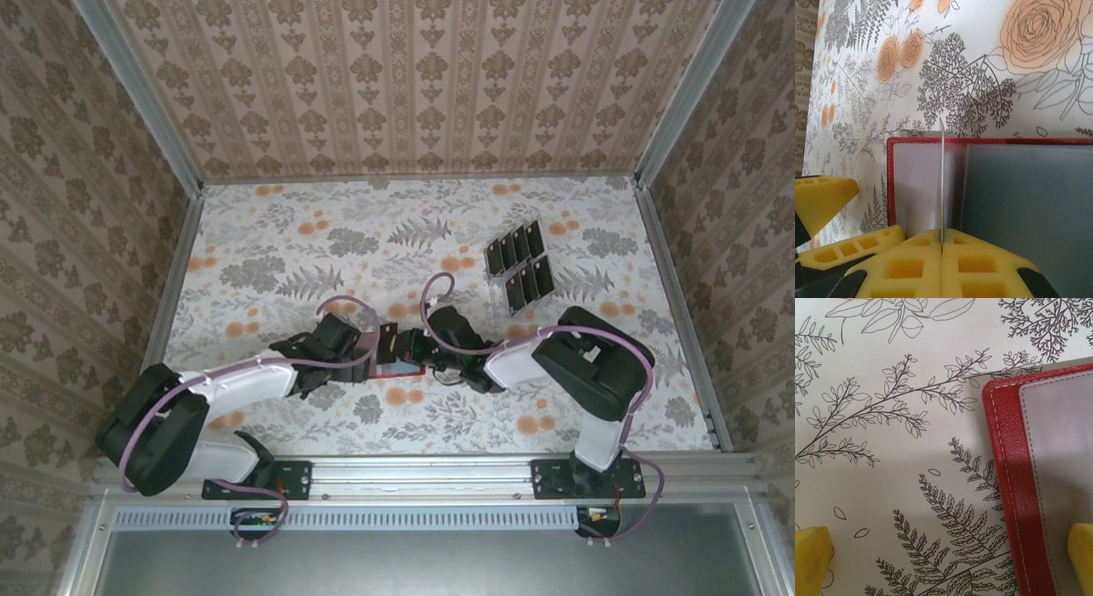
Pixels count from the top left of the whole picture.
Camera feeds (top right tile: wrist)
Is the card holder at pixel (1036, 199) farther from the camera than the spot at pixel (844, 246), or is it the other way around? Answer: the spot at pixel (844, 246)
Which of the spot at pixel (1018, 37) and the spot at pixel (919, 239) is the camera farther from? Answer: the spot at pixel (1018, 37)
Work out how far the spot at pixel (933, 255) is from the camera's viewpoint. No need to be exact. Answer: about 70 millimetres
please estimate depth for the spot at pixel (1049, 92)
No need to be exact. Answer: about 98 millimetres
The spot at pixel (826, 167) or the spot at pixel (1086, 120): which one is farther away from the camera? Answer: the spot at pixel (826, 167)
